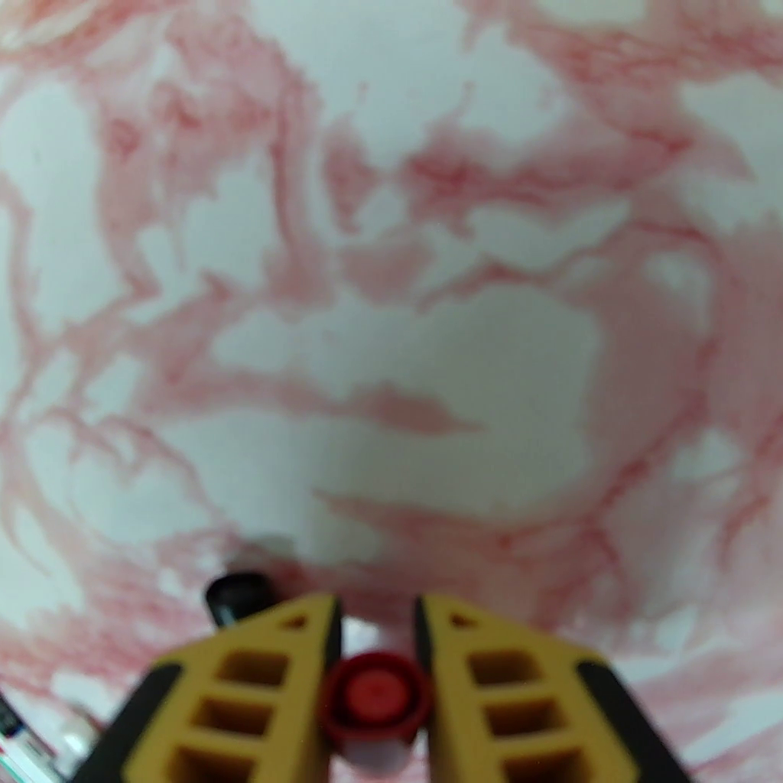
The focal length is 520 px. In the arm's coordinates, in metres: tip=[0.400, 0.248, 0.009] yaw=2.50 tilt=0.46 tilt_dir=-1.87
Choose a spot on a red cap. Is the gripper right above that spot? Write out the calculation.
Red cap: at (375, 695)
Where the gripper would land: (391, 622)
Gap right in the picture ≈ 0.001 m
Gap up in the picture ≈ -0.002 m
Picture right, in the arm's axes = (cos(yaw), sin(yaw)) = (cos(2.50), sin(2.50)) = (-0.801, 0.598)
Picture up, in the arm's axes = (-sin(yaw), cos(yaw)) = (-0.598, -0.801)
Move = gap right × picture right + gap up × picture up = 0.001 × (-0.801, 0.598) + (-0.002) × (-0.598, -0.801) = (0.000, 0.002) m
Goal = tip + move = (0.400, 0.248) + (0.000, 0.002) = (0.400, 0.250) m
Length of the move = √(0.000² + 0.002²) = 0.002 m
Lined up (within 0.02 m)? 0.002 < 0.02, so yes
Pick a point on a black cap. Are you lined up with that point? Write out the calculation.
Black cap: at (241, 592)
Where the gripper would land: (391, 622)
Gap right in the picture ≈ -0.030 m
Gap up in the picture ≈ 0.004 m
Picture right, in the arm's axes = (cos(yaw), sin(yaw)) = (cos(2.50), sin(2.50)) = (-0.801, 0.598)
Picture up, in the arm's axes = (-sin(yaw), cos(yaw)) = (-0.598, -0.801)
Move = gap right × picture right + gap up × picture up = -0.030 × (-0.801, 0.598) + 0.004 × (-0.598, -0.801) = (0.022, -0.021) m
Goal = tip + move = (0.400, 0.248) + (0.022, -0.021) = (0.422, 0.227) m
Length of the move = √(0.022² + (-0.021)²) = 0.030 m
Lined up (within 0.02 m)? 0.030 ≥ 0.02, so no
